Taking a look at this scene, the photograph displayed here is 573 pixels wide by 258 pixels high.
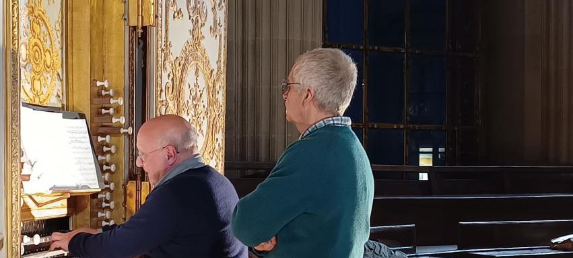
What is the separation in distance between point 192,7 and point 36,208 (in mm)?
1334

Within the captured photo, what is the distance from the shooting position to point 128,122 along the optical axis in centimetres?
332

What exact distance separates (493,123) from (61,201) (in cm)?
706

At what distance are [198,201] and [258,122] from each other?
4.70 m

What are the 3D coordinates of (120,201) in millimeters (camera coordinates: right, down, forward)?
(-713, 311, 3371)

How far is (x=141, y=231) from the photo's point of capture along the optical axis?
7.64 feet

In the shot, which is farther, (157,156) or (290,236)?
(157,156)

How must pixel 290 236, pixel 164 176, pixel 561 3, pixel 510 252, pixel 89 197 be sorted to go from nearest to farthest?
1. pixel 290 236
2. pixel 164 176
3. pixel 89 197
4. pixel 510 252
5. pixel 561 3

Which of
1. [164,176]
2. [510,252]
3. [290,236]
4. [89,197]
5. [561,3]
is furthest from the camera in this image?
[561,3]

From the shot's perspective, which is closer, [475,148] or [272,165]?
[272,165]

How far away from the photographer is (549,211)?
7.55 metres

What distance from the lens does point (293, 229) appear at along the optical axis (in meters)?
2.07

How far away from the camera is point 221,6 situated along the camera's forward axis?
4271mm

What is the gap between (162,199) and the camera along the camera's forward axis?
93.5 inches

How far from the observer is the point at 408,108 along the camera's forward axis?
9186 millimetres

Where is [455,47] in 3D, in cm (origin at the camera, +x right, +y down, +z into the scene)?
(192, -93, 951)

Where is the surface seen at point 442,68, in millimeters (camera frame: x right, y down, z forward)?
(1767, -688, 9434)

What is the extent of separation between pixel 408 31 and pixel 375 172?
7.02 ft

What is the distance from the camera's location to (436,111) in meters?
9.33

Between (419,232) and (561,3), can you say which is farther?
(561,3)

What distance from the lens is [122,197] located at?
337 cm

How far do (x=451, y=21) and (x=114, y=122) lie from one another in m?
6.84

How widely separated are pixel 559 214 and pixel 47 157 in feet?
19.0
